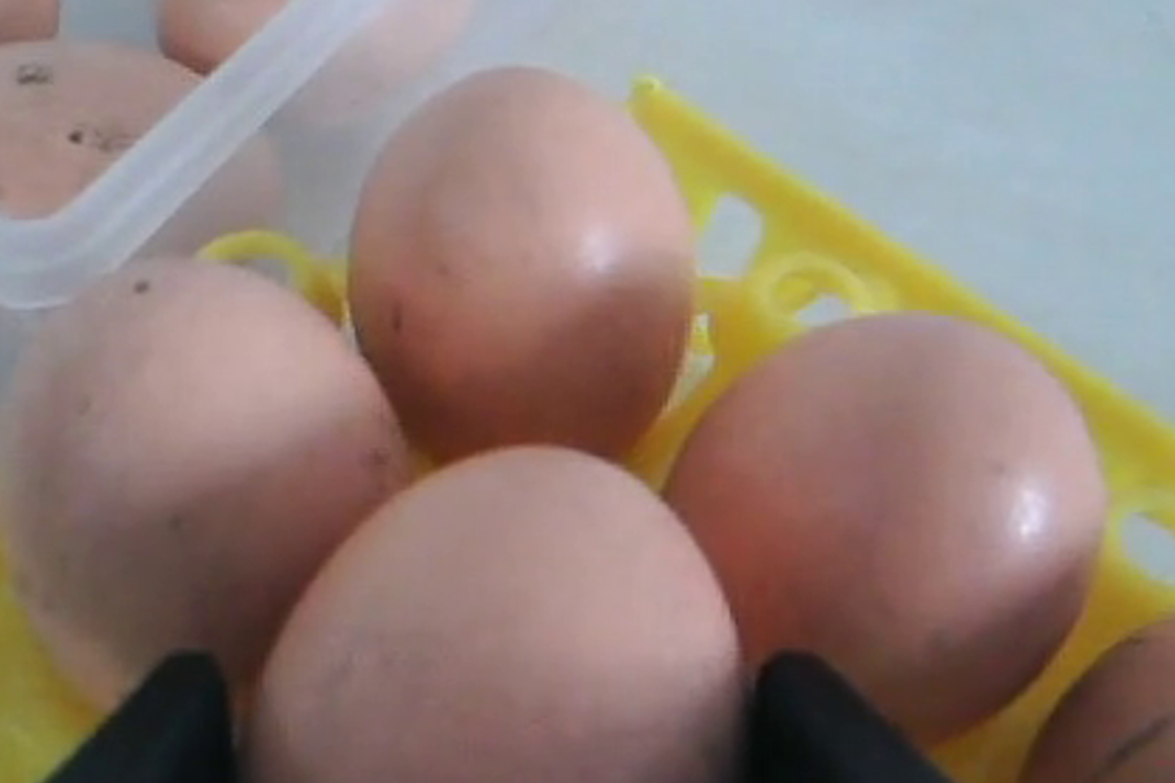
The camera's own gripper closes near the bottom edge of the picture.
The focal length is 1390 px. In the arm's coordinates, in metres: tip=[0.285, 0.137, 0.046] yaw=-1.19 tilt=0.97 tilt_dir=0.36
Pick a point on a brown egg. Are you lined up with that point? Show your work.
Brown egg: pixel (497, 728)
Spot straight below the gripper: (491, 756)
Error right in the picture ~ -0.001 m
Error up in the picture ~ -0.008 m, after correcting for the viewing angle (in raw pixels, the point is above the landing spot)
Picture right, in the arm's axes = (cos(yaw), sin(yaw)) = (cos(-1.19), sin(-1.19)) = (0.372, -0.928)
Picture up, in the arm's axes = (-sin(yaw), cos(yaw)) = (0.928, 0.372)
Move = error right * picture right + error up * picture up = -0.001 * (0.372, -0.928) + (-0.008) * (0.928, 0.372) = (-0.008, -0.002) m
Target = tip + move = (0.285, 0.137) + (-0.008, -0.002) = (0.277, 0.135) m
Distance to move = sqrt((-0.008)**2 + (-0.002)**2) = 0.008 m
Lined up (within 0.02 m)? 0.008 < 0.02, so yes
